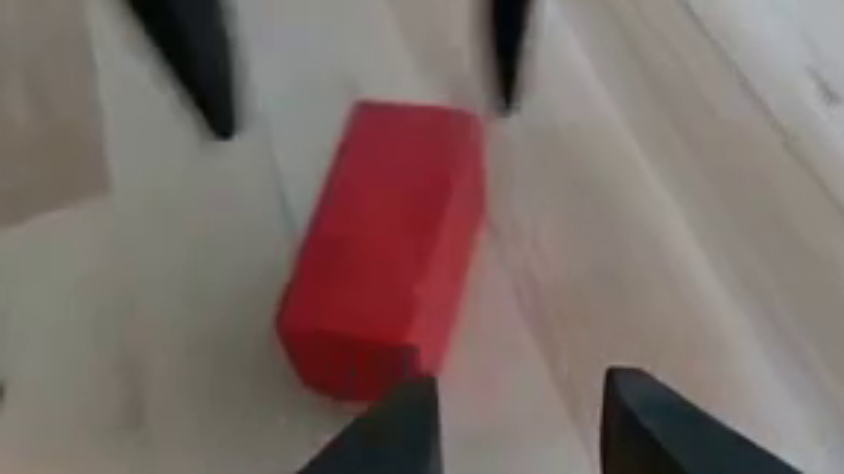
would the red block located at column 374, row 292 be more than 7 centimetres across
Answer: no
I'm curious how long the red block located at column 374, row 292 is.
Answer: 6.7 centimetres
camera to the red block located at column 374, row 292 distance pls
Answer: 18.9 centimetres
